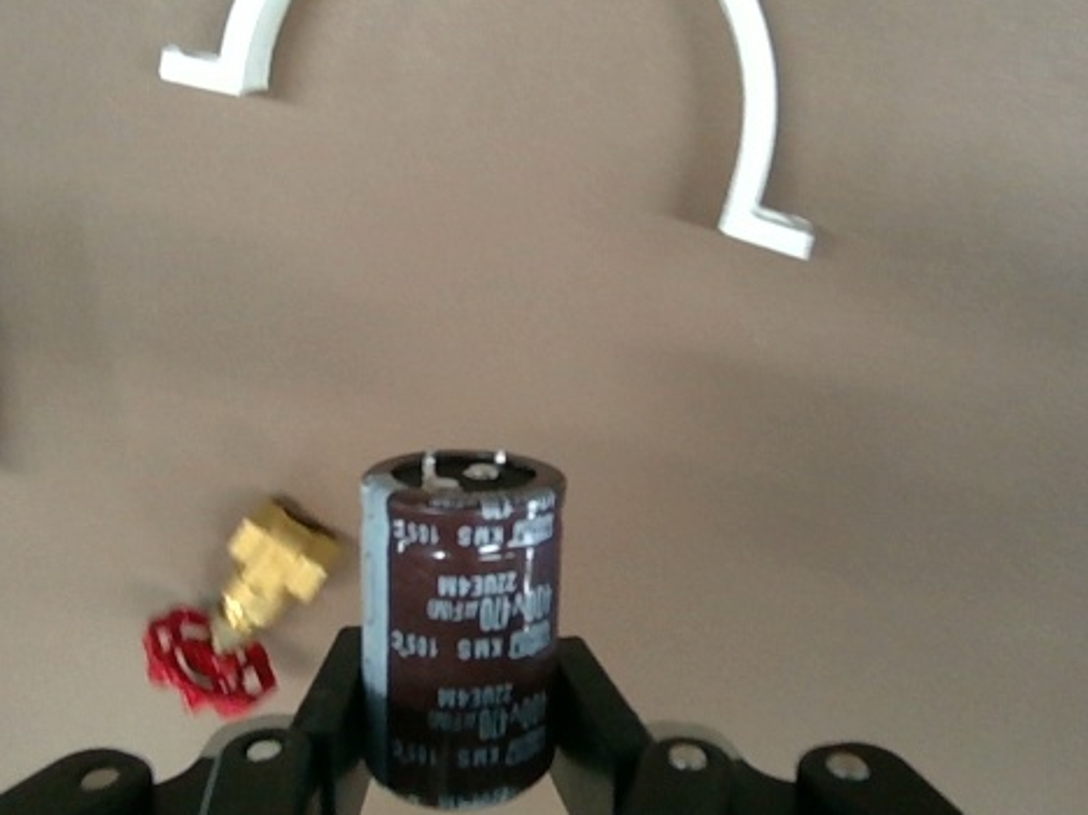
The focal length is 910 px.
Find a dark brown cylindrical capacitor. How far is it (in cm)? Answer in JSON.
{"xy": [460, 543], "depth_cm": 12.1}
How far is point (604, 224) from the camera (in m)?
0.289
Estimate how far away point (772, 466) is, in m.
0.311
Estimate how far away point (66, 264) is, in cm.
31.5
